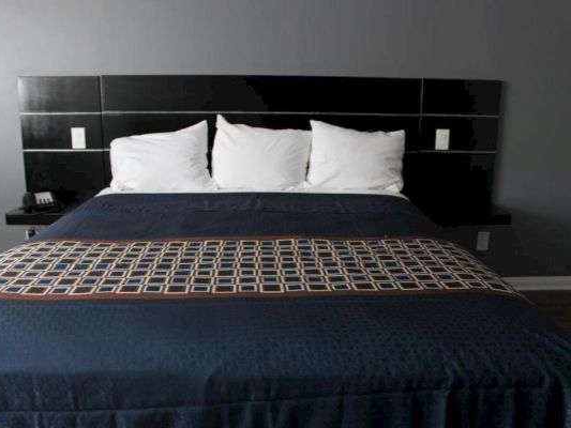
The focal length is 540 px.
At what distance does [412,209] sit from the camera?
2.43m

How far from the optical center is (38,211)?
2.76 meters

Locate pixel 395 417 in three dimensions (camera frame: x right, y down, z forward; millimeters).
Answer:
(240, 443, 1174)

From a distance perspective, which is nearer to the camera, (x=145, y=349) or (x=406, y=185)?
(x=145, y=349)

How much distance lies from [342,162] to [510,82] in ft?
3.80

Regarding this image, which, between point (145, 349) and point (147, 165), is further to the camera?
point (147, 165)

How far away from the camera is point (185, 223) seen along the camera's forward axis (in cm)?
212

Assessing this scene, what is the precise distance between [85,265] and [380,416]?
0.98m

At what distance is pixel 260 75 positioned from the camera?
293 centimetres

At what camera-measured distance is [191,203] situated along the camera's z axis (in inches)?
95.4

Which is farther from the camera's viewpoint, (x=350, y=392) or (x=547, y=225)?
(x=547, y=225)

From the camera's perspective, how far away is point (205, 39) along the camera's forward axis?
2905mm

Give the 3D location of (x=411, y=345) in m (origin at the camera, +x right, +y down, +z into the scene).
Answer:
(0.29, 0.30, 1.23)

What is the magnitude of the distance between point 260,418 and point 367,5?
2435 millimetres

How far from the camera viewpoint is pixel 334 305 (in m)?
1.37

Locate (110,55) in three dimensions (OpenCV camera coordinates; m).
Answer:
(-0.94, -0.86, 2.89)

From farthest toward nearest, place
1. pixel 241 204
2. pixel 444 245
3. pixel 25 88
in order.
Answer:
pixel 25 88, pixel 241 204, pixel 444 245

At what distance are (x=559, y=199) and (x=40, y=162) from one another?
3014mm

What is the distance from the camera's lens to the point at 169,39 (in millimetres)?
2892

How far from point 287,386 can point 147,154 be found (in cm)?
184

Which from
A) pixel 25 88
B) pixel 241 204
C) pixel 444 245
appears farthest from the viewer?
pixel 25 88

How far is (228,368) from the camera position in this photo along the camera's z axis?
1.15 meters

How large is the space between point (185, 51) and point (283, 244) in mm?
1527
